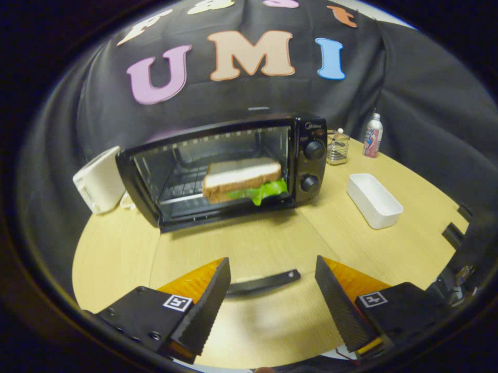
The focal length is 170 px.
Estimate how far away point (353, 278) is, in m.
0.094
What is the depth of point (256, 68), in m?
0.500
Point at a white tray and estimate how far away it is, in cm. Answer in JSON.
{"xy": [379, 216], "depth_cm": 25.6}
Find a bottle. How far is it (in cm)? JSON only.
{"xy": [375, 127], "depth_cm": 48.7}
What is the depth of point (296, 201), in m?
0.319
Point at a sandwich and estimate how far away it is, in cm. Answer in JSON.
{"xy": [246, 177], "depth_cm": 23.7}
